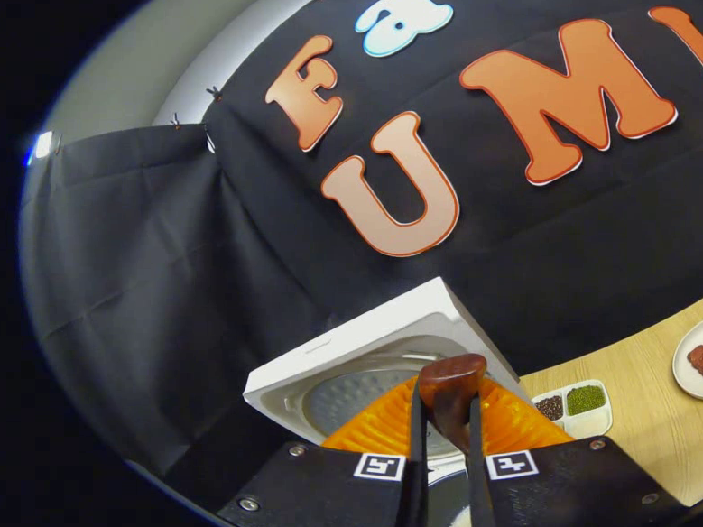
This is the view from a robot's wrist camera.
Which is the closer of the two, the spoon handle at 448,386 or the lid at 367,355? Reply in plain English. Of the spoon handle at 448,386 and the lid at 367,355, the one in front from the camera's view is the spoon handle.
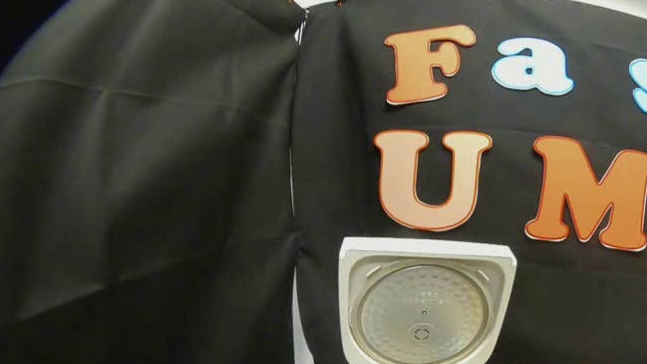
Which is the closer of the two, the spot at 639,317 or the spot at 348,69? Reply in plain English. Of the spot at 639,317 and the spot at 348,69, the one in front from the camera's view is the spot at 639,317.
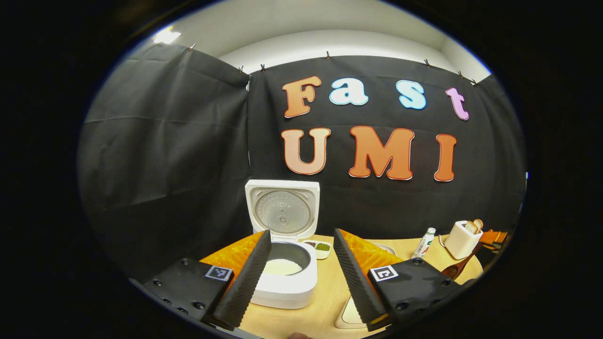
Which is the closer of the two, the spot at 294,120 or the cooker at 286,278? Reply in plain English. Of the spot at 294,120 and the cooker at 286,278, the one in front from the camera's view is the cooker at 286,278.
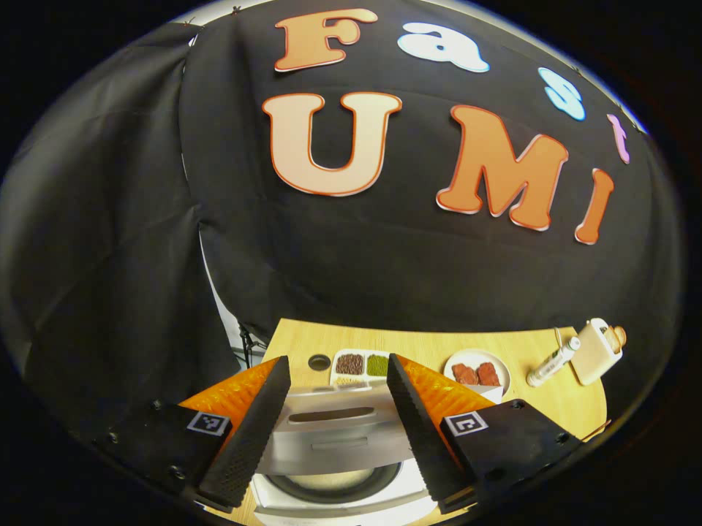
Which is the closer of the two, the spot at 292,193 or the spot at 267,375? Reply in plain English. Of the spot at 292,193 and the spot at 267,375, the one in front from the camera's view is the spot at 267,375.
